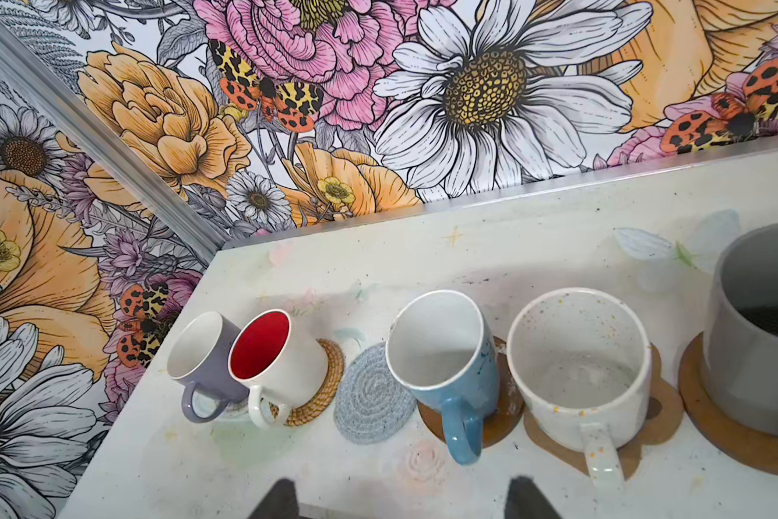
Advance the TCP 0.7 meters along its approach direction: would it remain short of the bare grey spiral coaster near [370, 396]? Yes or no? no
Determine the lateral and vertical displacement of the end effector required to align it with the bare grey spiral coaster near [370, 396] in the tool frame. left: 2.9 centimeters, then down: 22.0 centimeters
